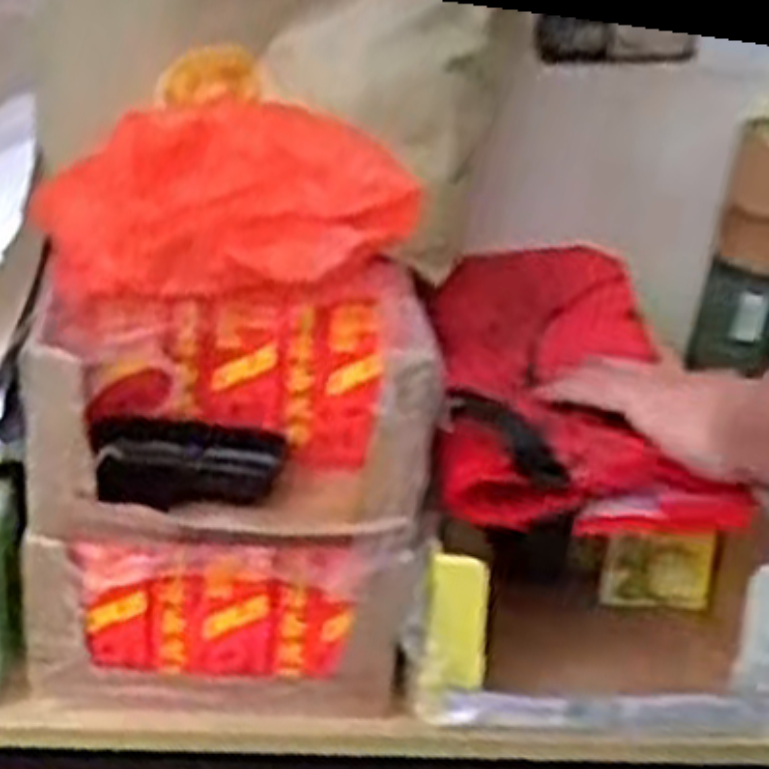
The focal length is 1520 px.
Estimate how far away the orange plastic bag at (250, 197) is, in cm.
81.5
